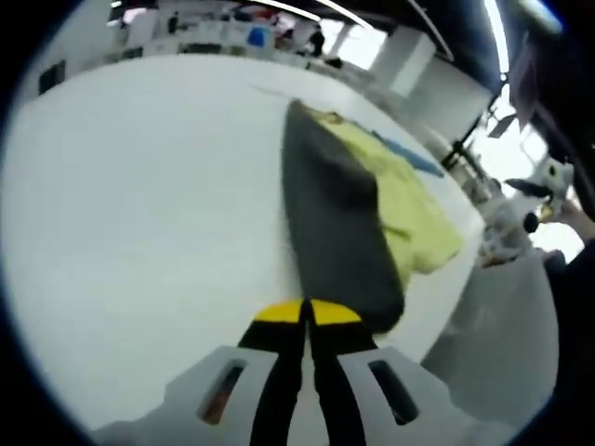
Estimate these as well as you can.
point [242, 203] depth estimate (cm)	18.1
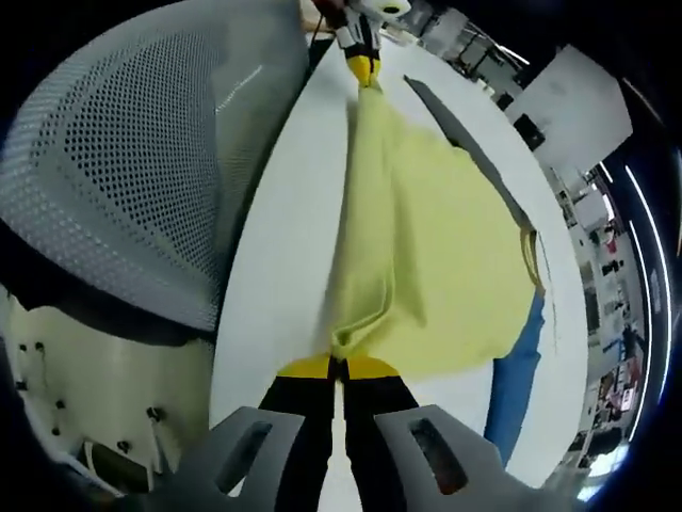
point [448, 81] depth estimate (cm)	64.0
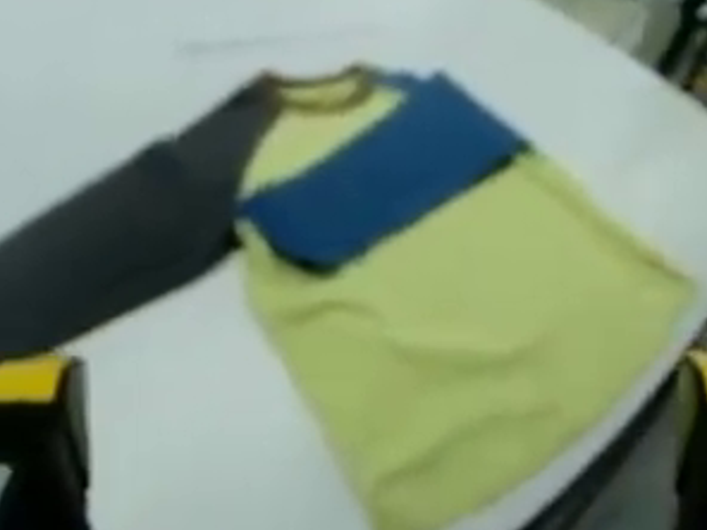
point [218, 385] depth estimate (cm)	30.5
